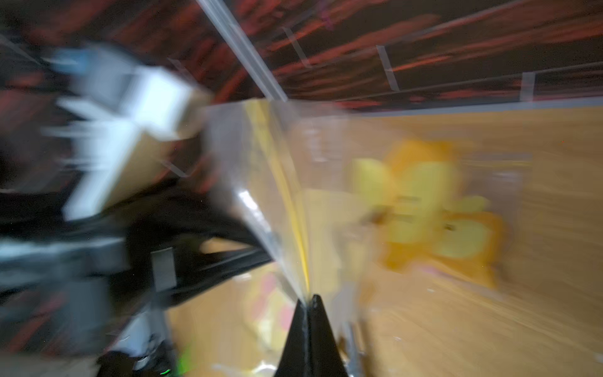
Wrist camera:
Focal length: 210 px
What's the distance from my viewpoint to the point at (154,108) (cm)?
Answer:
about 10.9 cm
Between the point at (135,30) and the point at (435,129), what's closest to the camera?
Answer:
the point at (435,129)
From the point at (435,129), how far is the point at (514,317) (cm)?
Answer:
about 31.1 cm
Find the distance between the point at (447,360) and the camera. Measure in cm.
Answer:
about 23.6 cm
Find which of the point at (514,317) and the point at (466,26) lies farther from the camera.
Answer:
the point at (466,26)
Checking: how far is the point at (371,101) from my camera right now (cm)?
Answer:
about 54.9 cm
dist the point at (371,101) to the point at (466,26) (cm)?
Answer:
about 23.3 cm
